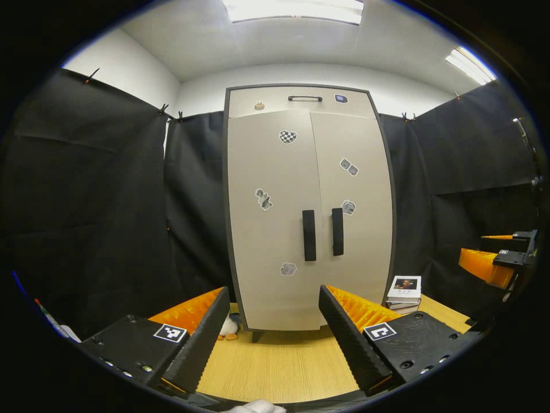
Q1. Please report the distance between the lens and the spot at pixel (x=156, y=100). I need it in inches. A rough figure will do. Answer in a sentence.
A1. Seen from the camera, the spot at pixel (x=156, y=100) lies at a depth of 51 inches.

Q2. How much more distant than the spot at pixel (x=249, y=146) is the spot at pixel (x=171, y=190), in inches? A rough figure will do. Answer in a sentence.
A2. Taking the spot at pixel (x=249, y=146) as the reference, the spot at pixel (x=171, y=190) is farther away by 23 inches.

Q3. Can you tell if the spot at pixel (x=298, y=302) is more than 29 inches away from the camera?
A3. no

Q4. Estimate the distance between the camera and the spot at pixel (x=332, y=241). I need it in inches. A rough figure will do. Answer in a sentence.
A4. The spot at pixel (x=332, y=241) sits 19 inches from the camera.

